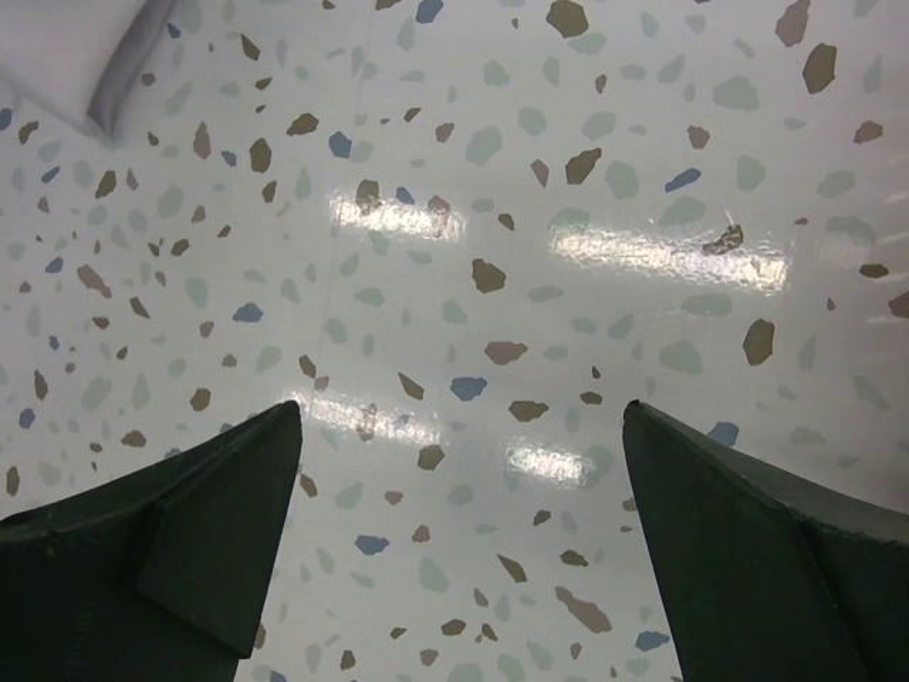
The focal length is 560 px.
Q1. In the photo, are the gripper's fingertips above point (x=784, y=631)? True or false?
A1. True

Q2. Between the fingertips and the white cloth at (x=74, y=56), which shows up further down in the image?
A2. The fingertips

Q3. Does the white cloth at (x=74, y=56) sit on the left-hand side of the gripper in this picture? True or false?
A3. True

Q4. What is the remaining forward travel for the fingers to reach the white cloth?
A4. About 26.8 centimeters

